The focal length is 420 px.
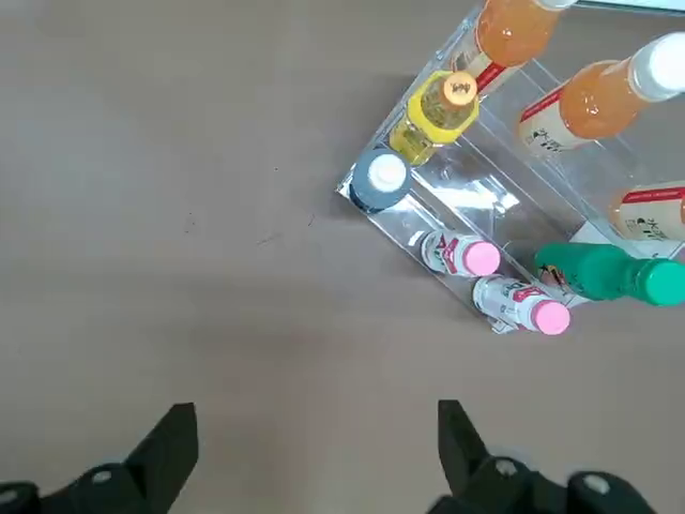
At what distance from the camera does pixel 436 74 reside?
1.283ft

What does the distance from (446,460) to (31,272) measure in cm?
75.9

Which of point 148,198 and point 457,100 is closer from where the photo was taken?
point 457,100

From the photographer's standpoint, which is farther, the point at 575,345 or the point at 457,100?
the point at 575,345

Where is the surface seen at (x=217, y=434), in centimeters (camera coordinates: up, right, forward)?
(-29.2, -21.0, 68.5)

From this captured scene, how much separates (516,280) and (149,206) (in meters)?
0.573

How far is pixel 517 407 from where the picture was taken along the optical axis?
689 millimetres

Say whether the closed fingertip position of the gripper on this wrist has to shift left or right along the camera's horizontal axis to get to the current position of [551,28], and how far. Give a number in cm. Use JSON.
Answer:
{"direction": "right", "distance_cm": 17.5}

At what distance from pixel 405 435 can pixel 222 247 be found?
1.419ft

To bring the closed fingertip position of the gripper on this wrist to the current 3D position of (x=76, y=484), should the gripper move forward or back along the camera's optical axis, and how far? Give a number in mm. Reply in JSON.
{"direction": "back", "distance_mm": 61}

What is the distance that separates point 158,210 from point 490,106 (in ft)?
1.672

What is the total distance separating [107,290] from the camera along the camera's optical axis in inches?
26.28

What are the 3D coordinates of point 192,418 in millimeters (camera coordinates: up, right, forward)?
(-54, -51, 139)

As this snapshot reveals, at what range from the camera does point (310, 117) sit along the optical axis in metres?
0.654

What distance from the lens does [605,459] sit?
2.288 feet

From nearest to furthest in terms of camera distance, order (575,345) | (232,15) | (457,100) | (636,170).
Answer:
(457,100), (636,170), (232,15), (575,345)

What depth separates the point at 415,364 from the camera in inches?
26.88

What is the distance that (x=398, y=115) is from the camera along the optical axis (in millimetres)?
506

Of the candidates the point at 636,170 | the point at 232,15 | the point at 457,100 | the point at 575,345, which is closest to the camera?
the point at 457,100

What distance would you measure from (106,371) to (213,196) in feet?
1.108

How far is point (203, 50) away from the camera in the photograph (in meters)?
0.645

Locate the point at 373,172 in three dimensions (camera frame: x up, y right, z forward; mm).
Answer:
(91, 31, 442)

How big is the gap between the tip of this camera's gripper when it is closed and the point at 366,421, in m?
0.576

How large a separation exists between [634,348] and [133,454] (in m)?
0.795

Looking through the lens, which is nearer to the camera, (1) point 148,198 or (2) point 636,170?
(2) point 636,170

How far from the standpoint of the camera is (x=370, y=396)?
68.5cm

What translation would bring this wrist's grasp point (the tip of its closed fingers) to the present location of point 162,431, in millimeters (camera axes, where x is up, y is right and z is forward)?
(5, -44, -37)
